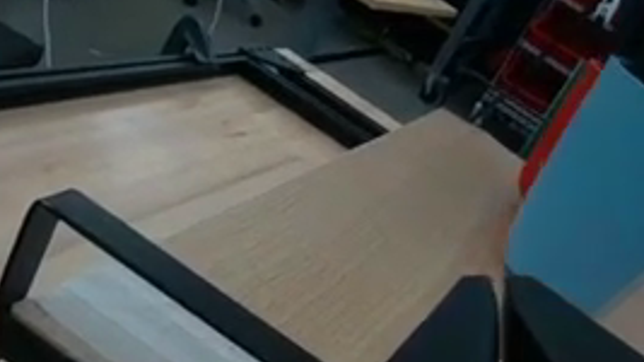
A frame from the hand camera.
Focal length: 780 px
> Would point column 20, row 194 be more than 110 cm from the camera in this shot? Answer yes or no.
No
> From where the camera stands, is point column 63, row 257 or point column 514, row 47 closer?
Point column 63, row 257
> Could you work out the distance between point column 20, row 194 and point column 633, row 223? No need to be exact.
Approximately 37 cm
> Which is nearest the camera out of point column 478, row 293 and point column 596, row 174?
Point column 478, row 293
> Depth estimate for point column 633, row 223, please. No need to be exact.
Approximately 31 cm
